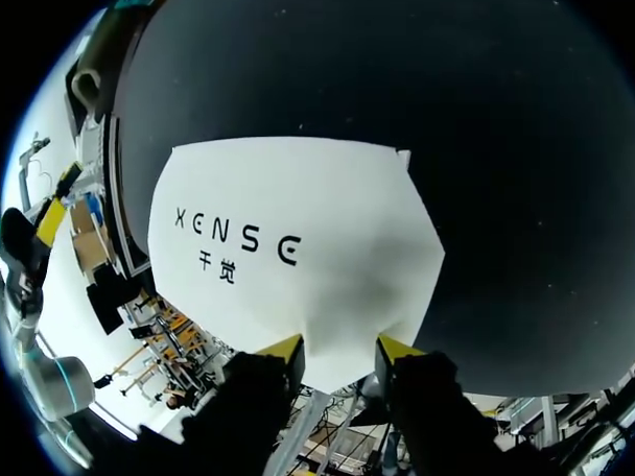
lens-to-point at <186, 336> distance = 92.6 inches
distance camera to the point at <360, 431> = 67.4 inches
estimated depth of the point at <517, 262> = 4.0 inches
